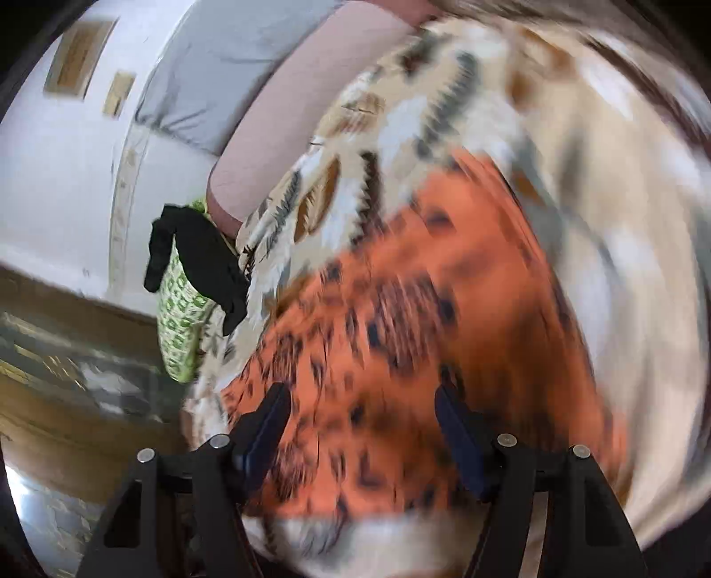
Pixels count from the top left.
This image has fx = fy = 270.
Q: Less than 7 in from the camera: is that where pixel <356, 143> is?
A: No
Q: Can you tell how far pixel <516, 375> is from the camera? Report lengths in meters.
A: 0.125 m
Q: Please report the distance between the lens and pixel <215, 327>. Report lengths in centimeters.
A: 68.6 cm
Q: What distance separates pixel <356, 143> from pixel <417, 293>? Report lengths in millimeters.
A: 332 mm
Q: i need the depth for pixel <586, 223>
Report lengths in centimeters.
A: 12.1 cm
